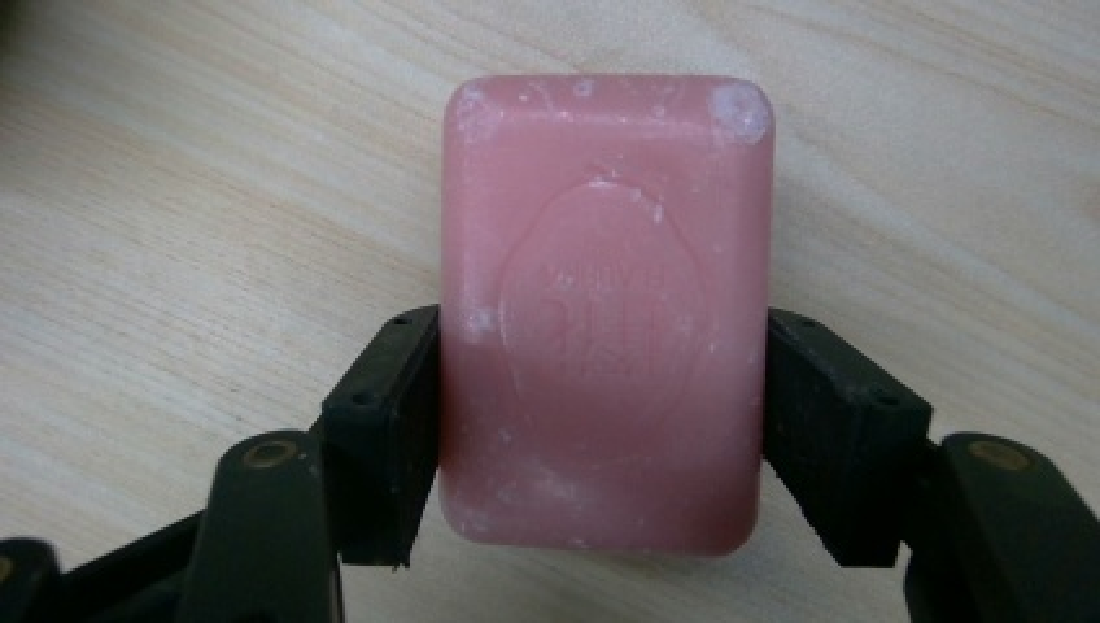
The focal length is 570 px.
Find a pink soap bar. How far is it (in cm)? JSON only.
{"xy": [608, 167], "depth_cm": 7.8}
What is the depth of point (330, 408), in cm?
6.8
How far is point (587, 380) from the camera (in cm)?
8.3
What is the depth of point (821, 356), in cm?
7.7
